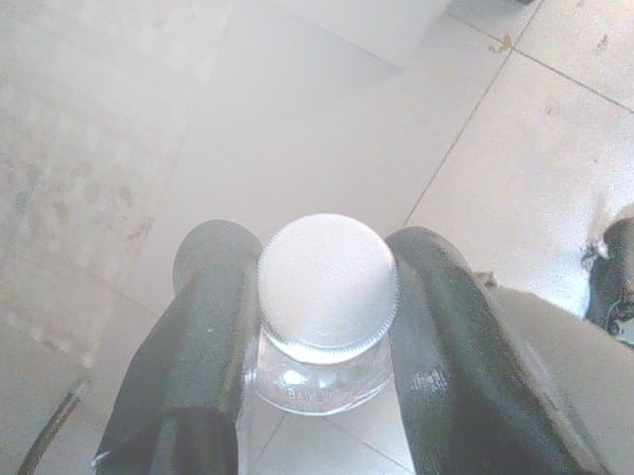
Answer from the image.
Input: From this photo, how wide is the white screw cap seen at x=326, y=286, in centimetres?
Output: 2.7 centimeters.
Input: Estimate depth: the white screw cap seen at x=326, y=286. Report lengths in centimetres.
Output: 8.8 centimeters.
